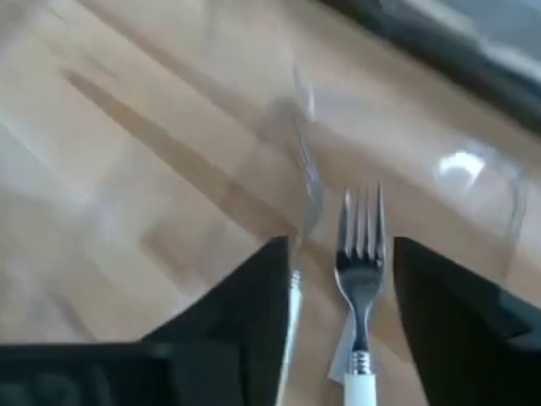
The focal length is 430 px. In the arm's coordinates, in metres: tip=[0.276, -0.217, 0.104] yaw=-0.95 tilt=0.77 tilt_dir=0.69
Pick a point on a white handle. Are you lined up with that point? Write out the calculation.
White handle: pixel (360, 394)
Going straight down, the gripper lands at: (341, 304)
Gap right in the picture ≈ 0.008 m
Gap up in the picture ≈ -0.040 m
Picture right, in the arm's axes = (cos(yaw), sin(yaw)) = (cos(-0.95), sin(-0.95)) = (0.582, -0.813)
Picture up, in the arm's axes = (-sin(yaw), cos(yaw)) = (0.813, 0.582)
Move = gap right × picture right + gap up × picture up = 0.008 × (0.582, -0.813) + (-0.040) × (0.813, 0.582) = (-0.028, -0.030) m
New position = tip + move = (0.276, -0.217) + (-0.028, -0.030) = (0.248, -0.247) m
Length of the move = √((-0.028)² + (-0.030)²) = 0.041 m
Lined up (within 0.02 m)? 0.041 ≥ 0.02, so no
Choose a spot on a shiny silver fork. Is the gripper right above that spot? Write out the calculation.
Shiny silver fork: pixel (360, 242)
Going straight down, the gripper lands at: (341, 304)
Gap right in the picture ≈ 0.010 m
Gap up in the picture ≈ 0.027 m
Picture right, in the arm's axes = (cos(yaw), sin(yaw)) = (cos(-0.95), sin(-0.95)) = (0.582, -0.813)
Picture up, in the arm's axes = (-sin(yaw), cos(yaw)) = (0.813, 0.582)
Move = gap right × picture right + gap up × picture up = 0.010 × (0.582, -0.813) + 0.027 × (0.813, 0.582) = (0.028, 0.008) m
New position = tip + move = (0.276, -0.217) + (0.028, 0.008) = (0.304, -0.209) m
Length of the move = √(0.028² + 0.008²) = 0.029 m
Lined up (within 0.02 m)? 0.029 ≥ 0.02, so no
